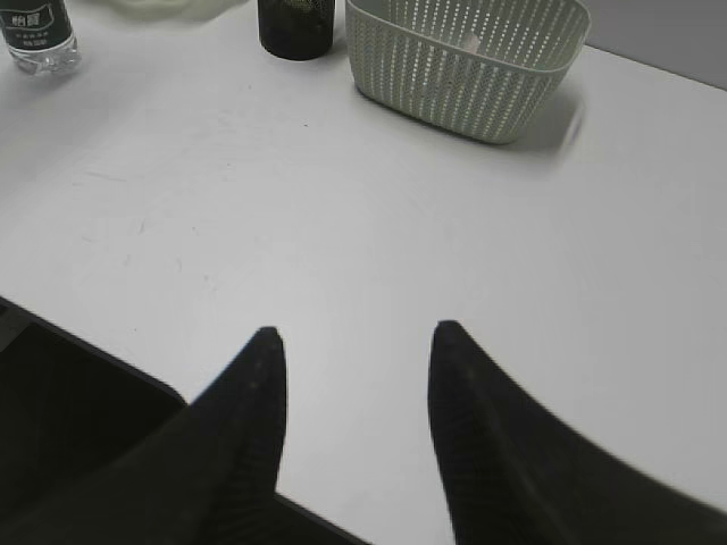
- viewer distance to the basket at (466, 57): 45 cm
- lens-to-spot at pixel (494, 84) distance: 46 cm
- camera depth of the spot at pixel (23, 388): 85 cm
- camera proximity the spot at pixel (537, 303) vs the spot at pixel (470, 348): The spot at pixel (470, 348)
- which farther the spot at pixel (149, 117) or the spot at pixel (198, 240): The spot at pixel (149, 117)
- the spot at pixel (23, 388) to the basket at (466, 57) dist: 81 cm
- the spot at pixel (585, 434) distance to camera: 35 cm
